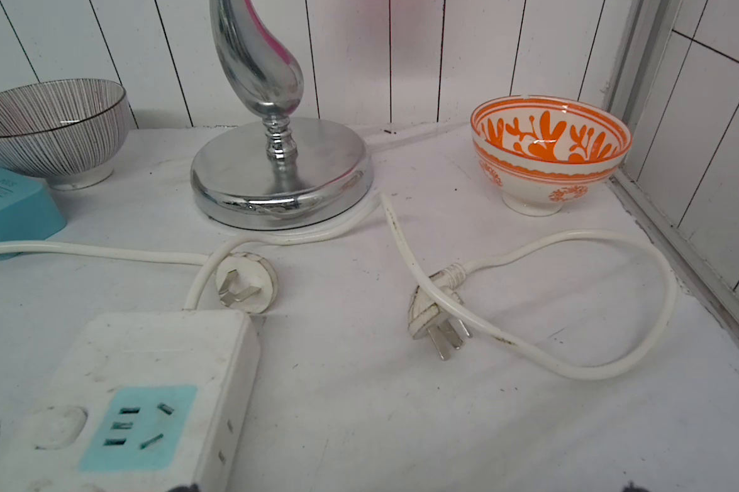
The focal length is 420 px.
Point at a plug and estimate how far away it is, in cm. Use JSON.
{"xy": [247, 281], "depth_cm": 24.6}
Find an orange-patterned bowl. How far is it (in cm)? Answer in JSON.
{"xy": [553, 145], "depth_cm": 34.3}
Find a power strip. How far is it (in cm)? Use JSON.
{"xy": [129, 428], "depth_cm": 17.2}
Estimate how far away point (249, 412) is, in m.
0.208
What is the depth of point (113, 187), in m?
0.361
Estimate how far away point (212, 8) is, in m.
0.275
